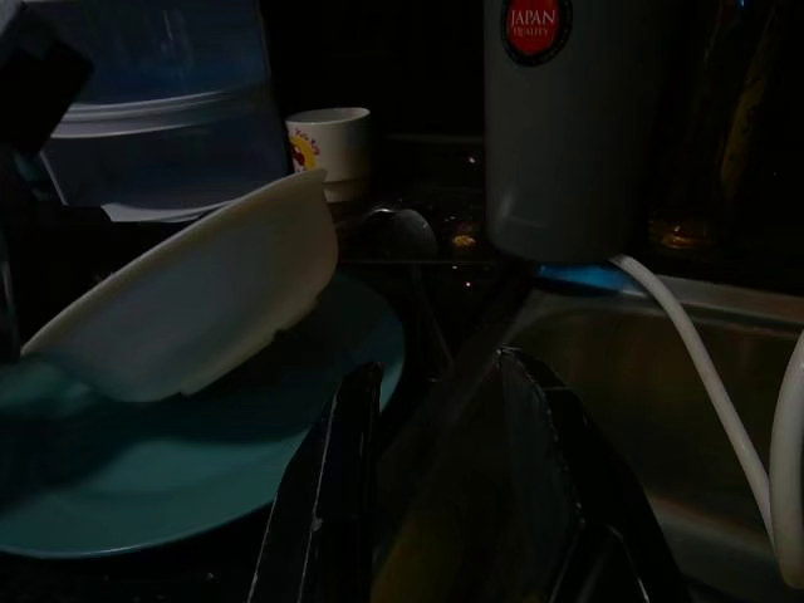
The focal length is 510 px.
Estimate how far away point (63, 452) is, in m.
0.231
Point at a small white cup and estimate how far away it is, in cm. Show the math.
Location: (331, 138)
Edge pixels: (292, 155), (369, 155)
Size in pixels = 369 - 292 = 77 px
Actual size ≈ 8.0 cm
Depth = focal length × actual size / size in pixels = 510 × 8.0 / 77 = 53.0 cm
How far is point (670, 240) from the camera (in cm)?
38.0
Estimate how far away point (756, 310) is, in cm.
33.9
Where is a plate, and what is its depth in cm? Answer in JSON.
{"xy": [104, 476], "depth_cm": 21.8}
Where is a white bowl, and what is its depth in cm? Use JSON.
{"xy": [207, 298], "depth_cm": 18.8}
